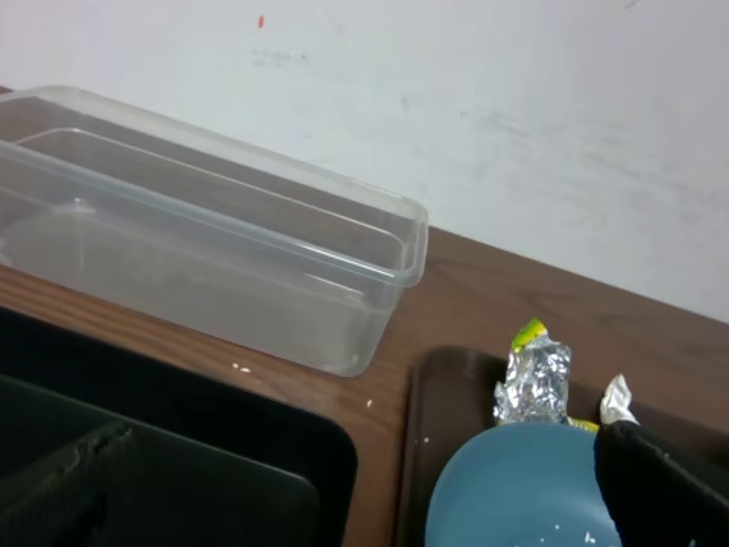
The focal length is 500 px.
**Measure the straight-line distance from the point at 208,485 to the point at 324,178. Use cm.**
23.8 cm

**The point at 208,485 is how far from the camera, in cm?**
25.6 cm

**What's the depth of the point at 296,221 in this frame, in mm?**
417 mm

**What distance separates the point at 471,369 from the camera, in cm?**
39.9 cm

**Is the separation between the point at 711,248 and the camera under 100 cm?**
yes

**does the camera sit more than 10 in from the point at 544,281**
yes

